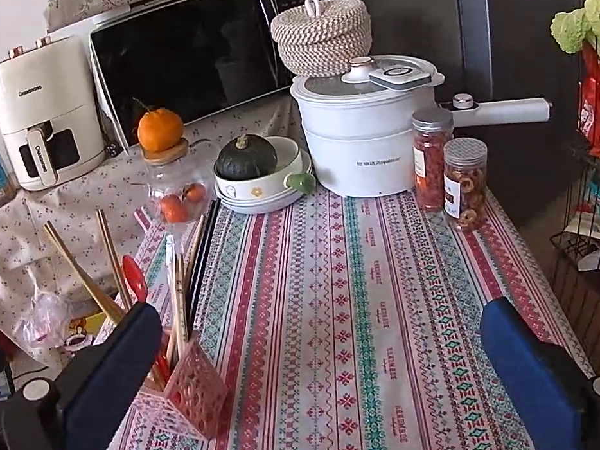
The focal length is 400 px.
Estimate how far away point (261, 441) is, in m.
0.318
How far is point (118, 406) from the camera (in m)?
0.081
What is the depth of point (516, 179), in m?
0.822
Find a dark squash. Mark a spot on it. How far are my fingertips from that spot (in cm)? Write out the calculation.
Where the fingertips would meet: pixel (325, 303), depth: about 12.9 cm
Dark squash: pixel (249, 156), depth: about 61.8 cm
Ahead = object depth - fingertip depth = 61.8 - 12.9 = 48.9 cm
Right of the fingertips: about -11.6 cm
Down from the fingertips: about -9.6 cm
Distance = sqrt(ahead^2 + right^2 + down^2) = sqrt(48.9^2 + (-11.6)^2 + (-9.6)^2) = 51.2 cm
